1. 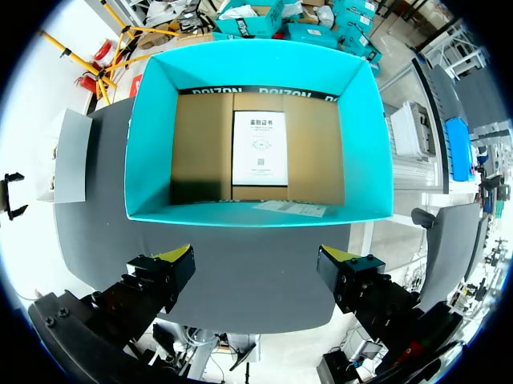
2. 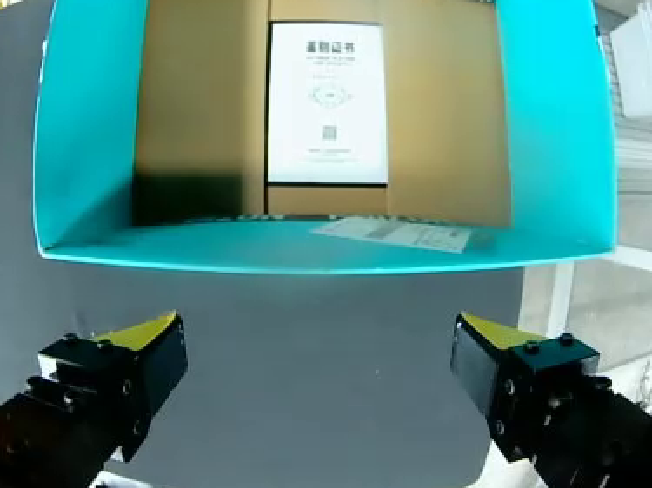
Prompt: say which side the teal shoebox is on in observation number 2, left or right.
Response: Left.

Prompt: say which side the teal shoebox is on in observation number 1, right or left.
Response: Left.

